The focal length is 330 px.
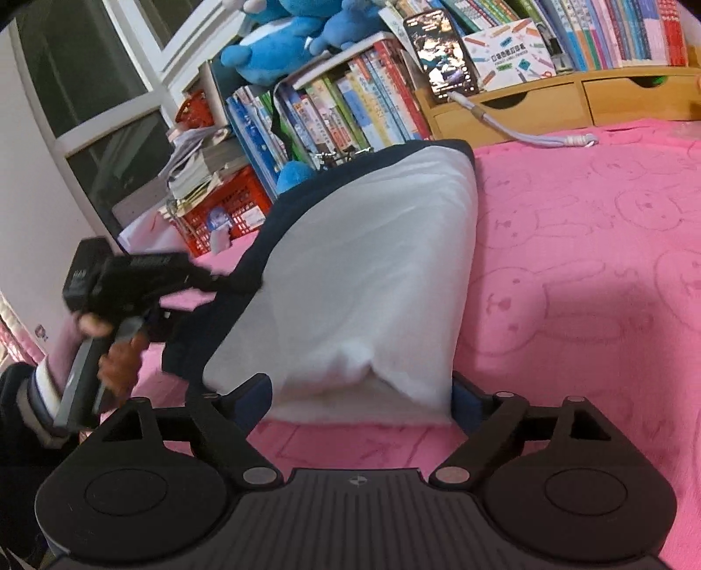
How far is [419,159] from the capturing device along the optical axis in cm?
28.7

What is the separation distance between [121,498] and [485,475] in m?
0.074

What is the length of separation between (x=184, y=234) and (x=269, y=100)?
453mm

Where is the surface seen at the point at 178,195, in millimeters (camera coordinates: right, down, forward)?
(-429, -258, 675)

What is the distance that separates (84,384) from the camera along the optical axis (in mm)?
188

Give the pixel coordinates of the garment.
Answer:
[363, 281]

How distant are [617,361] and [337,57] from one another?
1.854 feet

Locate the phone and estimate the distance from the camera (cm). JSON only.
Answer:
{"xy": [442, 57], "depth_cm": 39.0}

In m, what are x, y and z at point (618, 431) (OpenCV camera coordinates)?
(0.068, 0.033, 0.061)

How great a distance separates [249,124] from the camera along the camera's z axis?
55.3 cm

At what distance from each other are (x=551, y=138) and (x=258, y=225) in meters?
0.591

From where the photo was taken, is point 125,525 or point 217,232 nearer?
point 125,525

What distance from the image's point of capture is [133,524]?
0.037 m

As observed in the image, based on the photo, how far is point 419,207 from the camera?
8.30 inches

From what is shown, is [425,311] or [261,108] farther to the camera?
[261,108]

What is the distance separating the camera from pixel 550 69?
30.7cm

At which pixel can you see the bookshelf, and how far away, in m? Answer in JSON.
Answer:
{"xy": [350, 100], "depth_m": 0.509}

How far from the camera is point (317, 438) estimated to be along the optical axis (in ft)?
0.561

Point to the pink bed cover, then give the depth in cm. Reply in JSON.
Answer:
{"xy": [591, 272], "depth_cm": 16.5}

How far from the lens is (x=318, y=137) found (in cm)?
55.9

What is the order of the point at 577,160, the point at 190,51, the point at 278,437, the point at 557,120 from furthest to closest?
1. the point at 190,51
2. the point at 557,120
3. the point at 577,160
4. the point at 278,437
